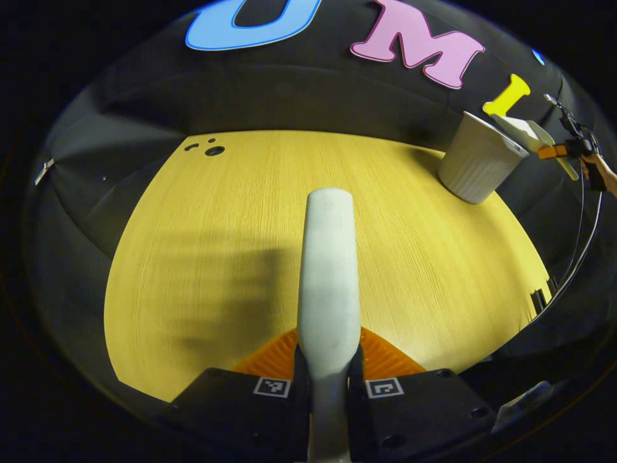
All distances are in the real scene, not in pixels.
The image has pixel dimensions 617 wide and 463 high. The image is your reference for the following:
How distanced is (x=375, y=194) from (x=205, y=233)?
34.9 cm

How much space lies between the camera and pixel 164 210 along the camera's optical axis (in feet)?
1.107

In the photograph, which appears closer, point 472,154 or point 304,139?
point 472,154

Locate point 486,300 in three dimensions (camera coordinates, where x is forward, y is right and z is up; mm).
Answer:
(266, 345, -154)

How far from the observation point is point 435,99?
1.419ft

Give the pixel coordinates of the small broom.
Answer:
(328, 270)

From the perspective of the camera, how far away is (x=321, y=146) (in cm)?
53.1

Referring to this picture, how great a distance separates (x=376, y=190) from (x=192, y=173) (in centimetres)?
42.8

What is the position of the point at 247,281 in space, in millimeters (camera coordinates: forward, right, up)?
(274, -87, -80)

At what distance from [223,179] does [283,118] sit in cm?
30.5

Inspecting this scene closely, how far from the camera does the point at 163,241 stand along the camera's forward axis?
29.6 cm

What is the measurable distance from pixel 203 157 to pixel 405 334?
2.002 feet

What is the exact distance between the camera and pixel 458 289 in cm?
28.3

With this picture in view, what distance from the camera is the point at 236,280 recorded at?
27.2 centimetres

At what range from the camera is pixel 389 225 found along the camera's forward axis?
369 mm

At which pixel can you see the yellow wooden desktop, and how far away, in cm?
(223, 257), 29.2 cm

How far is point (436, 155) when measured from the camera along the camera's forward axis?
2.070 ft

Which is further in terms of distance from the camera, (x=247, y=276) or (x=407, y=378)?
(x=247, y=276)

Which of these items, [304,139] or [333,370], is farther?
[304,139]
